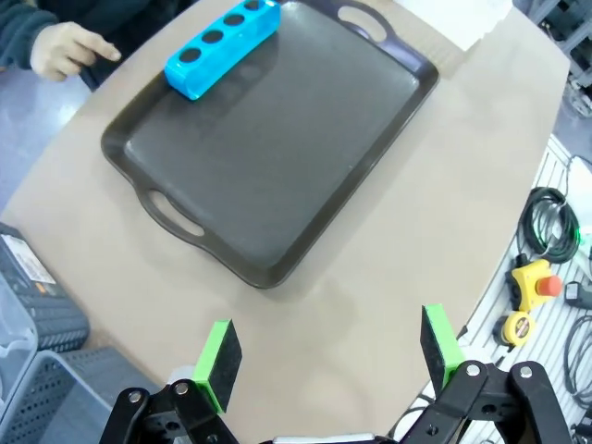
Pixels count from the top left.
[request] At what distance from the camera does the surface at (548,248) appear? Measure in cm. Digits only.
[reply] 54.1
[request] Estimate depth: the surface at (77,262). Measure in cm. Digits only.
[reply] 35.7
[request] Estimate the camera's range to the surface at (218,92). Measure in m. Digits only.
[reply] 0.405
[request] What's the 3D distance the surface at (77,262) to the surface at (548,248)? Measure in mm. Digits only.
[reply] 799
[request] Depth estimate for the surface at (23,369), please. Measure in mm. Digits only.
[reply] 212
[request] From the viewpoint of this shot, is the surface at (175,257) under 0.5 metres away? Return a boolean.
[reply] True
